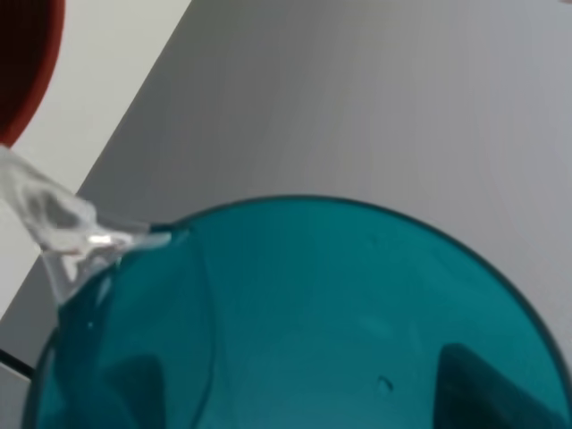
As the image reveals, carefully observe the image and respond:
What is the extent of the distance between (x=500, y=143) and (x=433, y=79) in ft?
0.219

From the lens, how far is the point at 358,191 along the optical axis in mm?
386

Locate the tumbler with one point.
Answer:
(295, 312)

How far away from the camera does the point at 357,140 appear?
0.391 m

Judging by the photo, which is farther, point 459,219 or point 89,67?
point 459,219

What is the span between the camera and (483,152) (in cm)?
39.2

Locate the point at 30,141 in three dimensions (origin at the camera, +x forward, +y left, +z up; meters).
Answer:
(0.231, 0.108, 0.031)

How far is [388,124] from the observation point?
0.393 m

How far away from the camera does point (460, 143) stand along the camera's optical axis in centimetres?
39.3

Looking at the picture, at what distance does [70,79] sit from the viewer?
23.4 cm

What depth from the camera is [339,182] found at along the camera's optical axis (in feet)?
1.268

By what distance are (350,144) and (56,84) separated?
0.215 m

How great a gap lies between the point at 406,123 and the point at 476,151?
54 mm

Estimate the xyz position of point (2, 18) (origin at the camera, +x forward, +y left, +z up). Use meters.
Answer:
(0.121, 0.063, 0.044)

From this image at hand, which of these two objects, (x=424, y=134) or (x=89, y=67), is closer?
(x=89, y=67)

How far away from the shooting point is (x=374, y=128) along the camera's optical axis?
0.392 m
